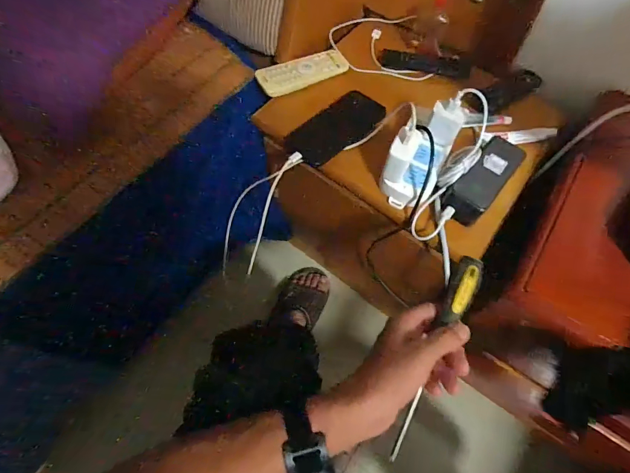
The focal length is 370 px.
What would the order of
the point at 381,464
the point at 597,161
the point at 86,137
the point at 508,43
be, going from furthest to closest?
1. the point at 381,464
2. the point at 508,43
3. the point at 597,161
4. the point at 86,137

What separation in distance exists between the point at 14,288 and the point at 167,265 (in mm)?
213

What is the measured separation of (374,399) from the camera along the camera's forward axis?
0.316 m

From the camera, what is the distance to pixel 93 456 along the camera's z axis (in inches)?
22.26

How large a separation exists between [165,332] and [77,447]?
0.196 m

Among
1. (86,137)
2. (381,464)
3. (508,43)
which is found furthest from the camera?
(381,464)

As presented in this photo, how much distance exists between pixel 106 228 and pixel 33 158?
0.128 metres

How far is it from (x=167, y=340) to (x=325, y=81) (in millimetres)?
526

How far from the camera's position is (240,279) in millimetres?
789

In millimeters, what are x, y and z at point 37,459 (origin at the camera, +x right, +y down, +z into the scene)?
(-376, 302, 506)

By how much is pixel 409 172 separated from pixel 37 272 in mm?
495

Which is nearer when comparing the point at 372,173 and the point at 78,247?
the point at 78,247

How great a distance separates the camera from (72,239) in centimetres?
47.8

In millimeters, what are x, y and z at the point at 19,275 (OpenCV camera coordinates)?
(-346, 46, 439)

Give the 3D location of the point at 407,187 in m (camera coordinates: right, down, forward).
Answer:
(0.127, -0.067, 0.516)

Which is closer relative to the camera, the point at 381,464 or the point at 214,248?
the point at 214,248

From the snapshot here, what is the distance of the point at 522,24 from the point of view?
0.582 metres

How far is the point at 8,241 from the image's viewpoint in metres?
0.442

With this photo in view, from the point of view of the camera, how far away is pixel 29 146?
407mm

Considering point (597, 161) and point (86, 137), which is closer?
point (86, 137)

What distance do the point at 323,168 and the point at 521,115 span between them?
0.374m

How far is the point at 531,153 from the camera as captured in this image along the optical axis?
590 mm

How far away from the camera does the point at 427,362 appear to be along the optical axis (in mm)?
329
